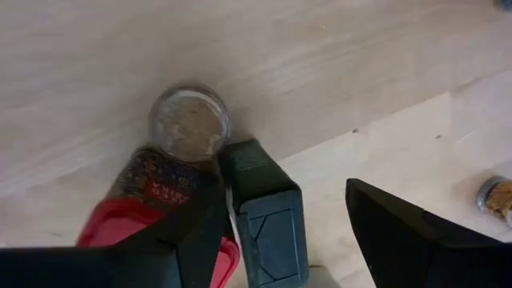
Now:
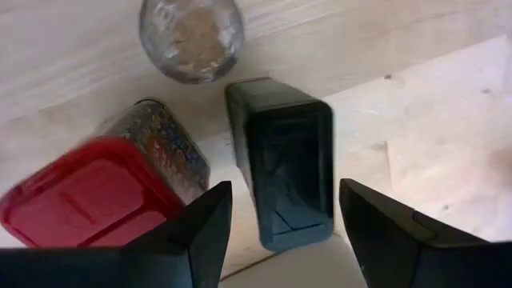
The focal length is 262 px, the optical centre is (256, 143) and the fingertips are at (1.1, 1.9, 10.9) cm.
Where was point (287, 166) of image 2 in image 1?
[267, 231]
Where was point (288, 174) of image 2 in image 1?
[268, 237]
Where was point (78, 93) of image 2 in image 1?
[90, 161]
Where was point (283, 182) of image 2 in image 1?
[265, 245]
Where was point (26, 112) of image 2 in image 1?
[45, 180]
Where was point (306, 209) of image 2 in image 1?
[285, 262]
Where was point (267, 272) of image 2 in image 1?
out of view
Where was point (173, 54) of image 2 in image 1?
[172, 143]
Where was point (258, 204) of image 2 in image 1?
[247, 263]
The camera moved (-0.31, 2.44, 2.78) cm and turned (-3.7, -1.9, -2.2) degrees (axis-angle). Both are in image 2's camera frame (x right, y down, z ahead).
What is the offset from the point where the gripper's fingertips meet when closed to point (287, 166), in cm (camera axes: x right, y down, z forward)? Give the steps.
Match in image 1: (267, 231)
Lens distortion: small
Corrected for the turn = (267, 231) rotated by (3.7, 1.9, 2.2) degrees = (272, 213)
Disparity in y = 213 - 166 = 47 px
Pixels from centre = 213 - 143 = 70 px
Depth = (focal length · move down - pixels from centre · move ahead) / disparity = (262 · 2.44 - 70 · 2.78) / 47 = (639.28 - 194.6) / 47 = 444.68 / 47 = 9.5 cm
Right of the camera = (x - centre x) · depth / focal length = (287 - 256) · 9.5 / 262 = 1.1 cm
Down from the camera = (y - centre y) · depth / focal length = (166 - 143) · 9.5 / 262 = 0.8 cm
Offset = (right, down, depth) - fingertips = (1.1, 0.8, 9.5) - (1.1, 1.9, 10.9) = (0.0, -1.1, -1.4) cm
Would closing now pinch that exact spot? maybe
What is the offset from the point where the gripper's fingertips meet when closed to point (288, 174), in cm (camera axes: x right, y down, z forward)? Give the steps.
Match in image 1: (268, 237)
Lens distortion: small
Corrected for the turn = (268, 237) rotated by (3.7, 1.9, 2.2) degrees = (273, 219)
Disparity in y = 219 - 174 = 45 px
Pixels from centre = 219 - 143 = 76 px
Depth = (focal length · move down - pixels from centre · move ahead) / disparity = (262 · 2.44 - 76 · 2.78) / 45 = (639.28 - 211.28) / 45 = 428 / 45 = 9.5 cm
Right of the camera = (x - centre x) · depth / focal length = (288 - 256) · 9.5 / 262 = 1.2 cm
Down from the camera = (y - centre y) · depth / focal length = (174 - 143) · 9.5 / 262 = 1.1 cm
Offset = (right, down, depth) - fingertips = (1.2, 1.1, 9.5) - (1.1, 1.9, 10.9) = (0.1, -0.8, -1.4) cm
Would closing now pinch that exact spot? maybe
